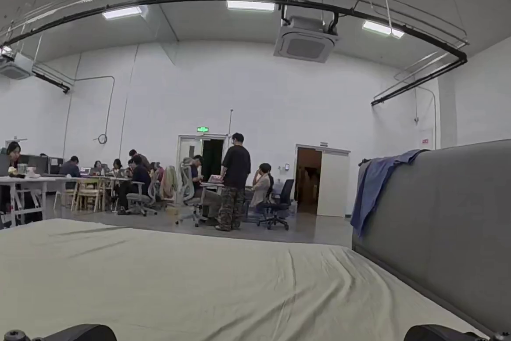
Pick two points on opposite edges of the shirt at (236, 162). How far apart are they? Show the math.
Actual span: about 69.1 cm
Endpoints: (236, 145), (236, 187)
Span in pixels = 187 - 145 = 42 px
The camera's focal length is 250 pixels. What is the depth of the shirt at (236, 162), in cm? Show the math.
Distance = focal length * actual span / span in pixels = 250 * 69.1 / 42 = 411.3 cm
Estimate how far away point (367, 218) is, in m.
1.192
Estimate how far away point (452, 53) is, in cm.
318.2
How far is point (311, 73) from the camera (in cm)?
704.1
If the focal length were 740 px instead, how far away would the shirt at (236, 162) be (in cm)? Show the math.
Distance = focal length * actual span / span in pixels = 740 * 69.1 / 42 = 1217.5 cm
